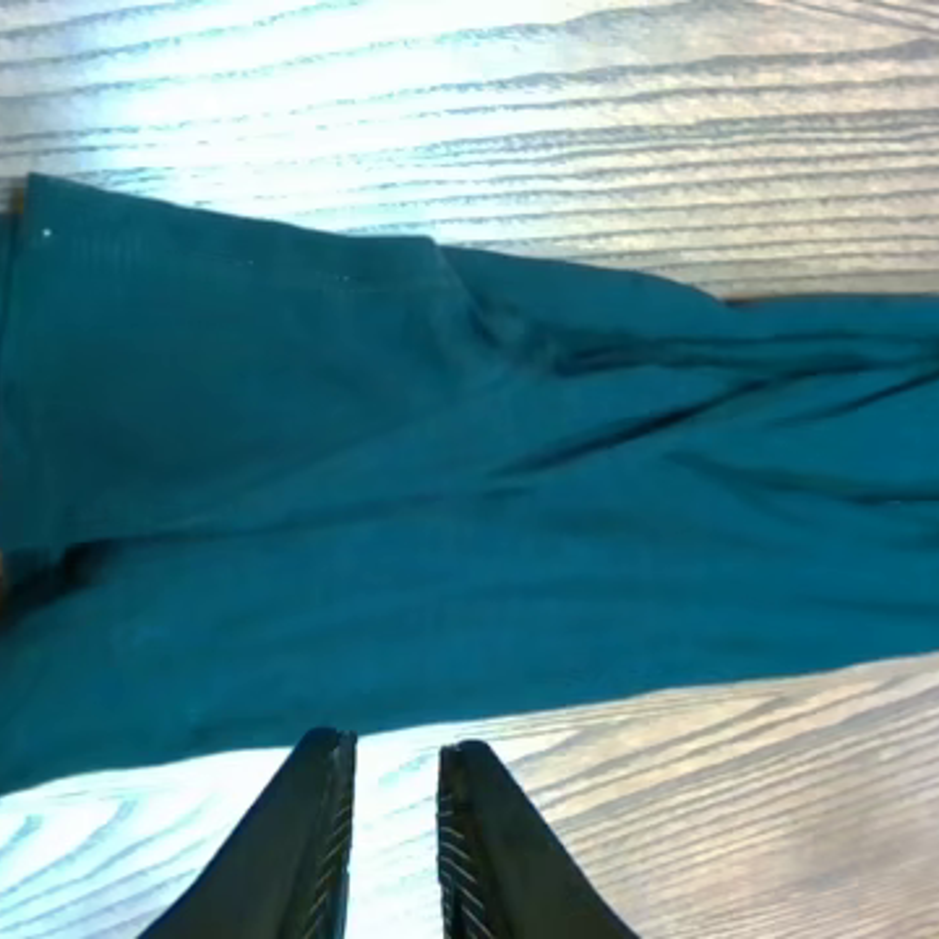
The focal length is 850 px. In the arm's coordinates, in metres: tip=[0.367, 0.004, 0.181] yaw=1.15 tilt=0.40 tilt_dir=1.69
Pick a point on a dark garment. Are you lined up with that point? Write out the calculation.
Dark garment: pixel (418, 483)
Where the gripper would land: (199, 446)
Gap right in the image ≈ 0.072 m
Gap up in the image ≈ -0.018 m
Image right, in the arm's axes = (cos(yaw), sin(yaw)) = (cos(1.15), sin(1.15)) = (0.408, 0.913)
Image up, in the arm's axes = (-sin(yaw), cos(yaw)) = (-0.913, 0.408)
Move = gap right × image right + gap up × image up = 0.072 × (0.408, 0.913) + (-0.018) × (-0.913, 0.408) = (0.046, 0.058) m
New position = tip + move = (0.367, 0.004) + (0.046, 0.058) = (0.413, 0.062) m
Length of the move = √(0.046² + 0.058²) = 0.074 m
Lined up (within 0.02 m)? 0.074 ≥ 0.02, so no
